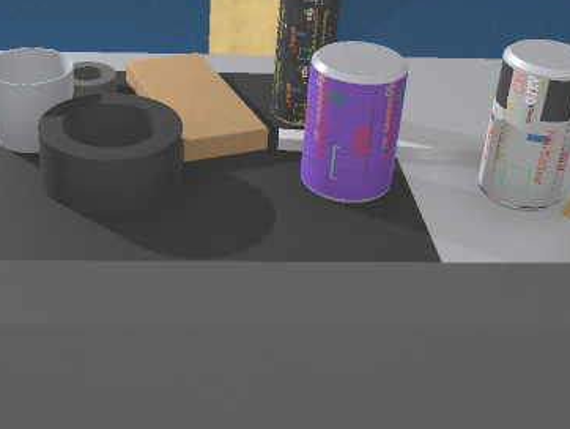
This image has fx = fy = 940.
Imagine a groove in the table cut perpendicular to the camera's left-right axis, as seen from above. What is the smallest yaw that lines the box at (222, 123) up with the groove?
28 degrees
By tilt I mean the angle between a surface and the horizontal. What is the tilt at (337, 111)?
90 degrees
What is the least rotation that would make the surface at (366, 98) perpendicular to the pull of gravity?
90 degrees
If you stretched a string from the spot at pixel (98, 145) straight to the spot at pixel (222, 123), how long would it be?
11 cm
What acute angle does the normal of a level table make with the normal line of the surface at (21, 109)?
85 degrees
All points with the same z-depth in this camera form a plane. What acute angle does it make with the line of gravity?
33 degrees
